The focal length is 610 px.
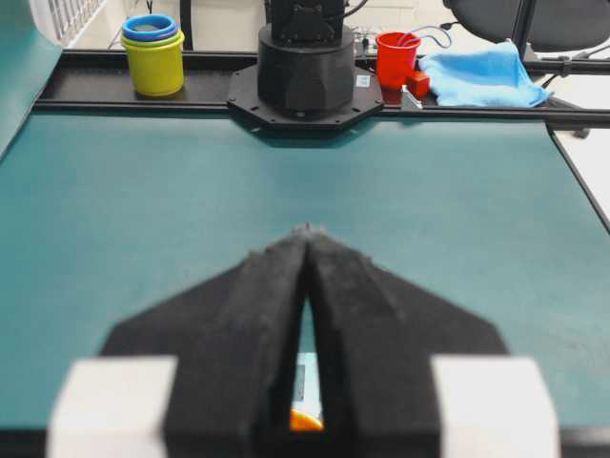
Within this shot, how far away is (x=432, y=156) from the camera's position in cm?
75.4

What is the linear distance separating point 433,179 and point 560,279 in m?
0.198

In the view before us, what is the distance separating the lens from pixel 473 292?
54.5 centimetres

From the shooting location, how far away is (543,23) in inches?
62.65

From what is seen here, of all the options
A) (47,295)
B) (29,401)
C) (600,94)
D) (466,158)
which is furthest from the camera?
(600,94)

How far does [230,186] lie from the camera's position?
0.692 meters

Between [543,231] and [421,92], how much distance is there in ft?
0.966

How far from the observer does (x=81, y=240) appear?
0.596m

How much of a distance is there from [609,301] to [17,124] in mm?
698

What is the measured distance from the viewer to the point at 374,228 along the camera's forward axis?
62.5 cm

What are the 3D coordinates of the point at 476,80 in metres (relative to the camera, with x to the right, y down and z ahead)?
(0.261, -0.207, 0.871)

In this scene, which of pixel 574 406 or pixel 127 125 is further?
pixel 127 125

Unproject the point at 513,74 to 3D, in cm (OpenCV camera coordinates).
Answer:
(31.3, -21.4, 86.4)

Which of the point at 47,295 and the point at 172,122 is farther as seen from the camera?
the point at 172,122

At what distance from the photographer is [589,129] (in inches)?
32.41

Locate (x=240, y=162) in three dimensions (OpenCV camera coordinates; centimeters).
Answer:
(-6.5, -7.5, 73.5)

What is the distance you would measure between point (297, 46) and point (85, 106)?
0.319 meters

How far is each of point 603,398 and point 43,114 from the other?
748 millimetres

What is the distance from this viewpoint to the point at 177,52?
0.817 metres

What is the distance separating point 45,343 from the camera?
47.7 cm

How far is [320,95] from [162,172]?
0.209 m

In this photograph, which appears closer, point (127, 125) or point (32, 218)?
point (32, 218)

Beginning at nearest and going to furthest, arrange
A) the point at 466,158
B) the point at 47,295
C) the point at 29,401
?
the point at 29,401 → the point at 47,295 → the point at 466,158
